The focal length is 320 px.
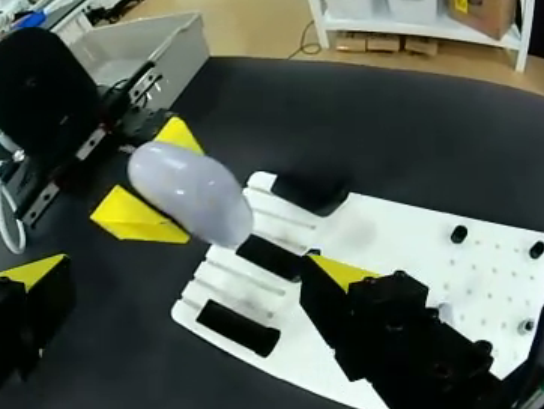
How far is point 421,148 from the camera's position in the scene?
0.920 feet

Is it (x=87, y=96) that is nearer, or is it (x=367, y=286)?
(x=367, y=286)

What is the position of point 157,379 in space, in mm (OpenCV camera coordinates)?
(-84, 151, 226)

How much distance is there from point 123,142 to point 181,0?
318.3 centimetres

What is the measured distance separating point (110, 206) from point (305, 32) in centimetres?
192.0

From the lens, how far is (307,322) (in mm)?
224

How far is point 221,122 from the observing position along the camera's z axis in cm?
37.0

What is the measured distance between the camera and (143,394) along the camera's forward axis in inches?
8.64

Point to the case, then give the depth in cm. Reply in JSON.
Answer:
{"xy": [188, 190], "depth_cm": 11.2}

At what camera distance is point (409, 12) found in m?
1.233

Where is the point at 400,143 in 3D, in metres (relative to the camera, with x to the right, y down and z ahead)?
(0.128, -0.053, 0.290)

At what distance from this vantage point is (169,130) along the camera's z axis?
0.475ft

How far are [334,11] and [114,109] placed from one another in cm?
160.3

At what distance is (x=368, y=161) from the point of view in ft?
0.951

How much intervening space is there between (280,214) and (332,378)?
0.145 meters

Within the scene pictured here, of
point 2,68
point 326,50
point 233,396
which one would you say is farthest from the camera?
point 326,50

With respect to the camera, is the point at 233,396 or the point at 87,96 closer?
the point at 87,96

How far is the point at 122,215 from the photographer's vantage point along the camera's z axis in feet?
0.416
